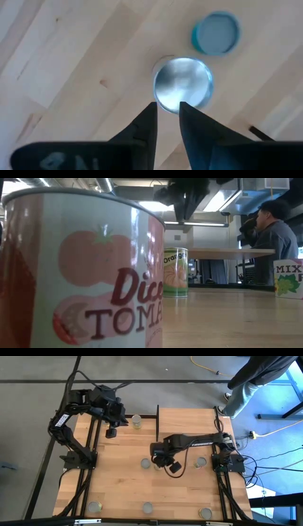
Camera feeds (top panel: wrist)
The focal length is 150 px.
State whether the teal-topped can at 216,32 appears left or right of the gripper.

right

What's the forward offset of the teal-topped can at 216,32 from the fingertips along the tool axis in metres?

0.148

